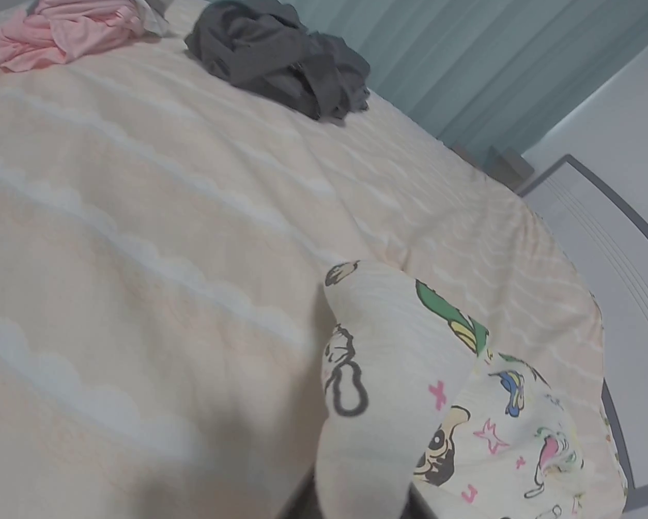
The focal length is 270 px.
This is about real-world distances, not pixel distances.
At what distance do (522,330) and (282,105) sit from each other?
497mm

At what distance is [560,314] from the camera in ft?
1.46

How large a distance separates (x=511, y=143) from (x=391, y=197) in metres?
1.64

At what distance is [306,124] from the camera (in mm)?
370

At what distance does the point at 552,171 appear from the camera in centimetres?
110.8

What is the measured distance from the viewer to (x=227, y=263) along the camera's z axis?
0.15 metres

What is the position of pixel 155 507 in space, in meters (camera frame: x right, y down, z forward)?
(-0.066, 0.086, 0.064)

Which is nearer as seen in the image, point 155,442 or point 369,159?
point 155,442

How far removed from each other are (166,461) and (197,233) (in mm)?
122

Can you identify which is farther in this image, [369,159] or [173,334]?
[369,159]

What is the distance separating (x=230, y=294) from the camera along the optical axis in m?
0.14

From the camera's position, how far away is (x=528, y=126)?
1.30 m

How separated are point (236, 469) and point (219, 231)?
0.437 feet

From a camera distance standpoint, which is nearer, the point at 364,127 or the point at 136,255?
the point at 136,255

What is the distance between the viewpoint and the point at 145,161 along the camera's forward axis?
0.568 ft

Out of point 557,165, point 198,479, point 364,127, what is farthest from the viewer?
point 557,165

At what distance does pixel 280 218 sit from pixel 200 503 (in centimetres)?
18.0

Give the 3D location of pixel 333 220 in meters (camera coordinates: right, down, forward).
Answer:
(0.008, -0.034, 0.238)

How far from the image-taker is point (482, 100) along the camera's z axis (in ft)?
4.15

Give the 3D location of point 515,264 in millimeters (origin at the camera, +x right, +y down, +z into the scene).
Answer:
(435, -3, 525)

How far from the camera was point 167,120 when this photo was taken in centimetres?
21.6

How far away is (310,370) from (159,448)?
0.08 metres

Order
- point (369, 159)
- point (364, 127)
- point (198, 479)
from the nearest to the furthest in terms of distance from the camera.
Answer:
point (198, 479) → point (369, 159) → point (364, 127)
